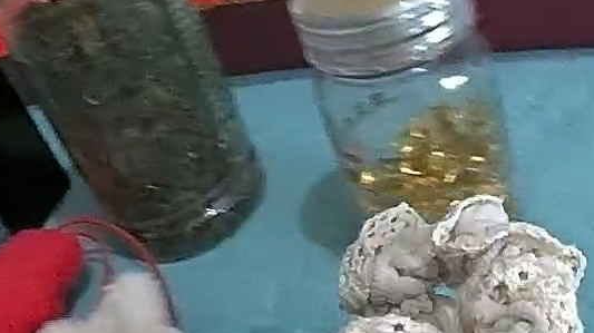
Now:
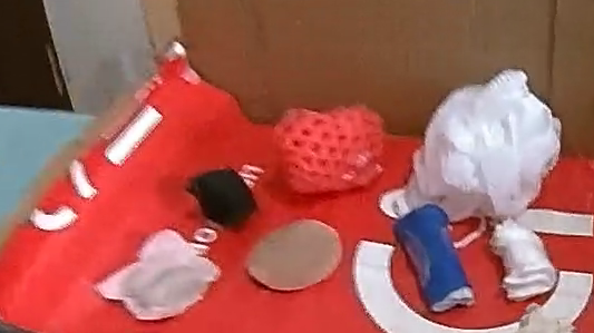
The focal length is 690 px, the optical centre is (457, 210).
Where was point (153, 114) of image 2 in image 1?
out of view
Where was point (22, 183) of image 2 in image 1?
hidden
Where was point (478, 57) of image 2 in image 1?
out of view
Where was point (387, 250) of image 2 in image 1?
out of view
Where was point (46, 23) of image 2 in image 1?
out of view
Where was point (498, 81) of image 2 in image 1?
out of view
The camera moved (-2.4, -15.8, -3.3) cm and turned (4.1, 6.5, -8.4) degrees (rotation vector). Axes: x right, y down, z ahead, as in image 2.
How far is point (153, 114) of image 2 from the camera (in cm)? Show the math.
In image 1: out of view, so can't triangulate
Depth by eye: about 46.2 cm
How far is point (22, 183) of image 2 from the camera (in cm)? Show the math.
In image 1: hidden, so can't triangulate
Depth by eye: about 47.3 cm
